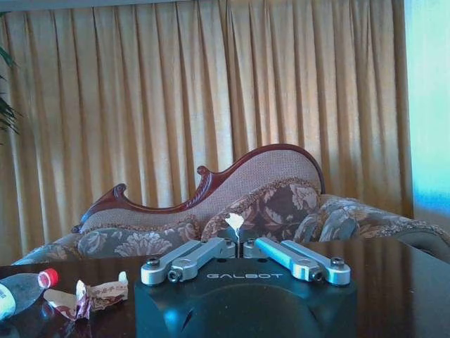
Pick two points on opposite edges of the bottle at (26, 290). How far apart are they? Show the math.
Real span ≈ 5.5 cm
Opposite edges: (21, 273), (31, 304)
Apparent span = √((31 − 21)² + (304 − 273)²) = 33 px
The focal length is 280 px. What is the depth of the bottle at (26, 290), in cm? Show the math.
Depth = focal length × real span ÷ apparent span = 280 × 5.5 ÷ 33 = 46.7 cm
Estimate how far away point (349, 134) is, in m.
2.42
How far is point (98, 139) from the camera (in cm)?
234.6
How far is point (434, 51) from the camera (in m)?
1.72
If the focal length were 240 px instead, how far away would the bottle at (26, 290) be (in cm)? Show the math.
Depth = focal length × real span ÷ apparent span = 240 × 5.5 ÷ 33 = 40.0 cm
